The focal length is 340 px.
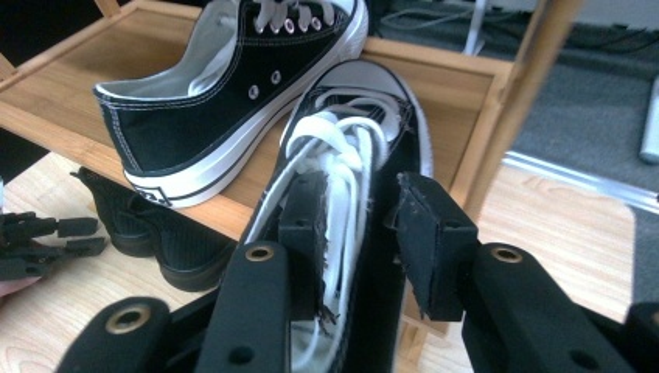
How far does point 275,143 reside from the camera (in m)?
0.25

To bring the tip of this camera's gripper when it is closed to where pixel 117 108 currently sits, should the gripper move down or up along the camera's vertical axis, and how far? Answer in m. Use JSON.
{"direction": "up", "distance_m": 0.046}

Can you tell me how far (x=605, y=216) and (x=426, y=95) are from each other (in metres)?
0.29

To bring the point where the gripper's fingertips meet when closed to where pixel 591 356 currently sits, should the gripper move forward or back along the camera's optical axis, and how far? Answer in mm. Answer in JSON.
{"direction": "back", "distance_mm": 64}

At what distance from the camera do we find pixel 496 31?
1.74 metres

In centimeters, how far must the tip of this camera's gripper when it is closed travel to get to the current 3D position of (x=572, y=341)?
7.0

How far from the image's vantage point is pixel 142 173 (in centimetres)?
19.5

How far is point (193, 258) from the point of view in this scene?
0.35 metres

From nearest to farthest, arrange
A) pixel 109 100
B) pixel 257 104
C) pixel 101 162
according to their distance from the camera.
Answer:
pixel 109 100
pixel 257 104
pixel 101 162

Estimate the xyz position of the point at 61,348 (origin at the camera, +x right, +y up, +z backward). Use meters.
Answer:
(-0.286, -0.174, -0.359)

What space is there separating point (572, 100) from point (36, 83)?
1701mm

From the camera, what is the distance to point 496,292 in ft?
0.20

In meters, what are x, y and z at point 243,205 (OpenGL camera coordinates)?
(-0.055, -0.013, -0.217)

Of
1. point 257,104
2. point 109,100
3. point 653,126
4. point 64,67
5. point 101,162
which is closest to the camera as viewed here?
point 109,100

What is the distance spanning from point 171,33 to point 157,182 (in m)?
0.26

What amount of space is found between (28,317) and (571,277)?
600 millimetres

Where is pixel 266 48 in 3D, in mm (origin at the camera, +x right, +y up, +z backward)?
(-40, 88, -216)

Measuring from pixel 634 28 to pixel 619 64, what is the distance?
30.8 centimetres

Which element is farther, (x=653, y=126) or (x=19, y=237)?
(x=653, y=126)

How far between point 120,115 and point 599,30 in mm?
2195

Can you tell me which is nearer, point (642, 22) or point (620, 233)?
point (620, 233)

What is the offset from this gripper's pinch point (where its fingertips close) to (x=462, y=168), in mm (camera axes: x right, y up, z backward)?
(77, 18, -104)

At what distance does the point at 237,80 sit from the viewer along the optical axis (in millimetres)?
207

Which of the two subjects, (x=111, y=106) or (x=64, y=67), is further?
(x=64, y=67)

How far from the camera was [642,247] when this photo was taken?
3.260ft

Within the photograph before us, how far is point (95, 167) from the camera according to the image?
254 mm

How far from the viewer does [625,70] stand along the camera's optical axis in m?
1.47
